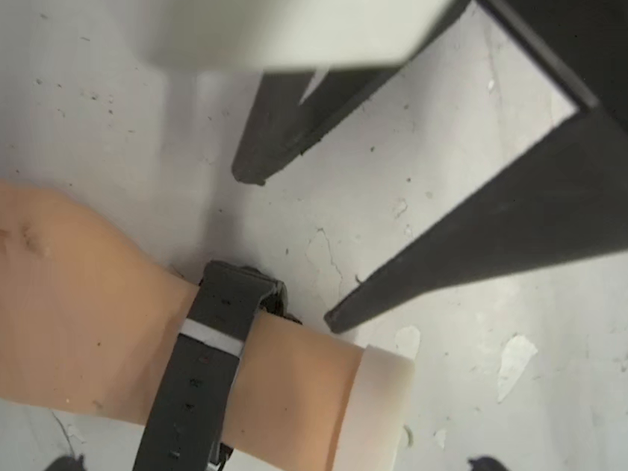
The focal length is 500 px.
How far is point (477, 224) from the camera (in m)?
0.093
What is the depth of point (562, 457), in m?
0.228
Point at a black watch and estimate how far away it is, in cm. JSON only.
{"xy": [185, 452], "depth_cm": 15.2}
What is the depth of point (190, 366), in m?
0.159
